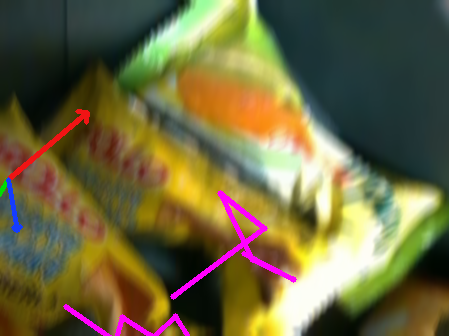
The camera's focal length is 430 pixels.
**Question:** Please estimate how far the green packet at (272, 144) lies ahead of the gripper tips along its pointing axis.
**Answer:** approx. 2.4 inches

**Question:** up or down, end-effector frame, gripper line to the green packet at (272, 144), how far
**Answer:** 0.9 inches up

